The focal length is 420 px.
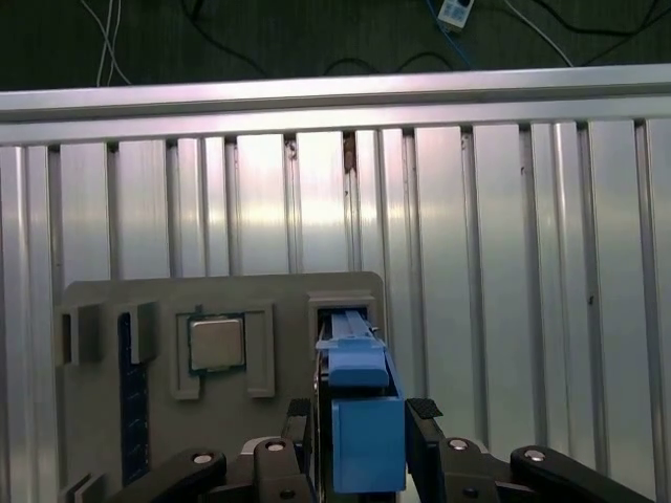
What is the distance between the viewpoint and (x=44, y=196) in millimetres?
278

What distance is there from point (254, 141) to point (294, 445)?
21.6 cm

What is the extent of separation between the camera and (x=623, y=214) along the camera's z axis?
28.1 cm

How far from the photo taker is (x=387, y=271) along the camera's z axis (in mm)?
279

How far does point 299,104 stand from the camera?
286 millimetres

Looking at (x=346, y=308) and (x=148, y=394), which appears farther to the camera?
(x=148, y=394)

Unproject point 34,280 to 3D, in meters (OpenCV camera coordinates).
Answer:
(-0.201, 0.016, 0.277)

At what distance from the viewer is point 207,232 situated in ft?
0.914

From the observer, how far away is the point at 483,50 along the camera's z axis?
3.721 ft

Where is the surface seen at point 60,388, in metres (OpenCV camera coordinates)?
(-0.182, 0.088, 0.275)

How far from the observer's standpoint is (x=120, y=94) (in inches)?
10.91

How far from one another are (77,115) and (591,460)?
1.383ft

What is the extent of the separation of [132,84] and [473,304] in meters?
1.178

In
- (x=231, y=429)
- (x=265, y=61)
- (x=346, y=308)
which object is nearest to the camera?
(x=346, y=308)

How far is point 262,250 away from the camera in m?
0.278

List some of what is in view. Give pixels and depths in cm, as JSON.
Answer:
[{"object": "small square processor chip", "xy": [216, 344], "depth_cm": 25.7}, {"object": "ribbed aluminium table", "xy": [503, 262], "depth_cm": 28.0}, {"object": "disk", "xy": [365, 419], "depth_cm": 11.8}, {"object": "fixture plate", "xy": [158, 305], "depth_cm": 26.5}]

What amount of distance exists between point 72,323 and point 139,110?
0.481ft

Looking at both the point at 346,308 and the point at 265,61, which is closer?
the point at 346,308
